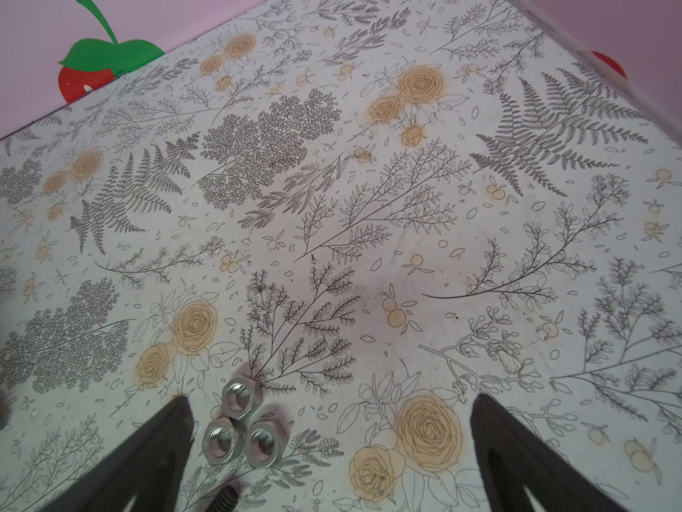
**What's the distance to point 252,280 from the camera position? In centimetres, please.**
23.3 centimetres

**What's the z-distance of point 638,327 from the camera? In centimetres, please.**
18.1 centimetres

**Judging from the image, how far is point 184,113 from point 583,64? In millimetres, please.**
389 millimetres

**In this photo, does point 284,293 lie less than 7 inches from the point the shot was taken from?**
no

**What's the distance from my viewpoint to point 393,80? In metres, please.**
0.278 metres

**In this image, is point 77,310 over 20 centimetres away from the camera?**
yes

